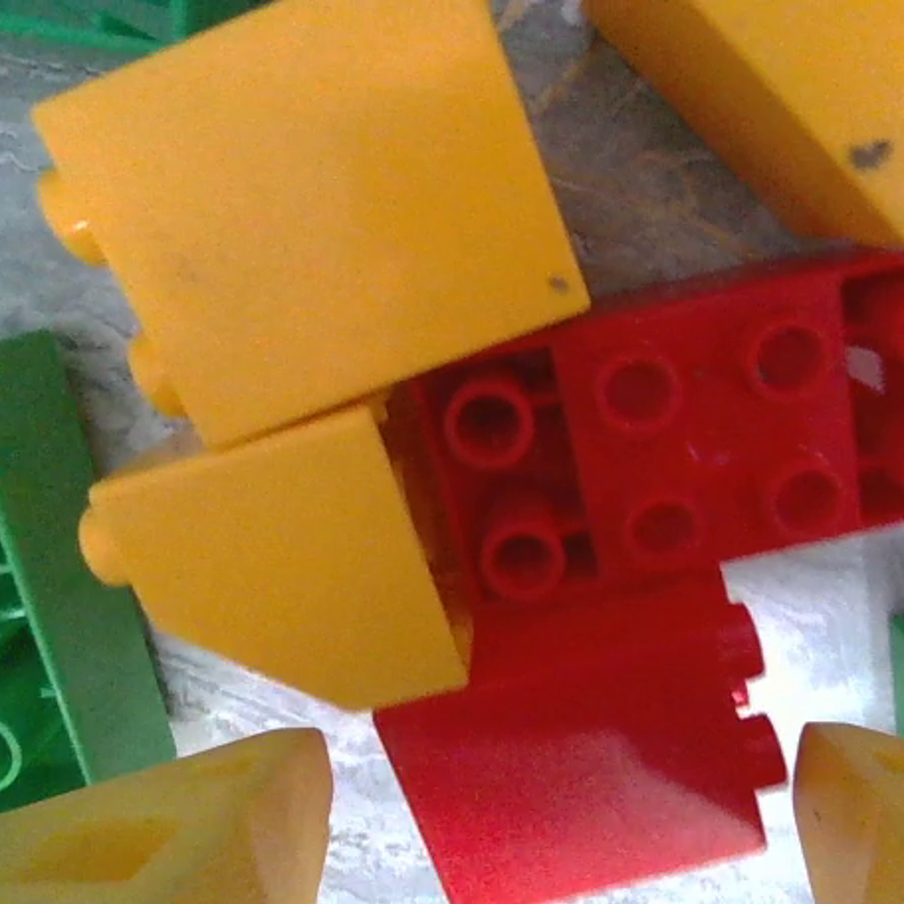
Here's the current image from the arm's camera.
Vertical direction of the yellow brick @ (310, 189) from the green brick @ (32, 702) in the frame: up
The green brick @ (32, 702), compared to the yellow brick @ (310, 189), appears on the left side in the image.
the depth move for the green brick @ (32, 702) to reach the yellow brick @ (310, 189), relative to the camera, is closer
